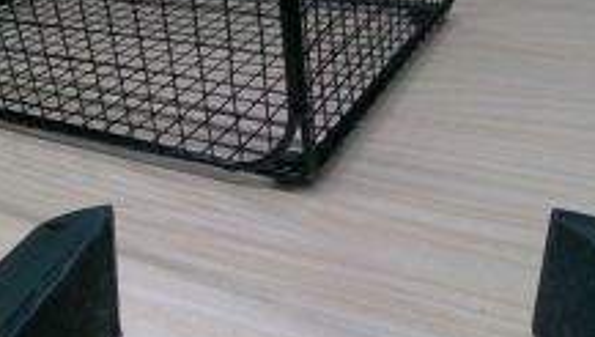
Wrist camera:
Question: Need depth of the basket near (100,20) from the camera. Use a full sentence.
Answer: The depth of the basket near (100,20) is 0.407 metres.

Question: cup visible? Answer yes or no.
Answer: No

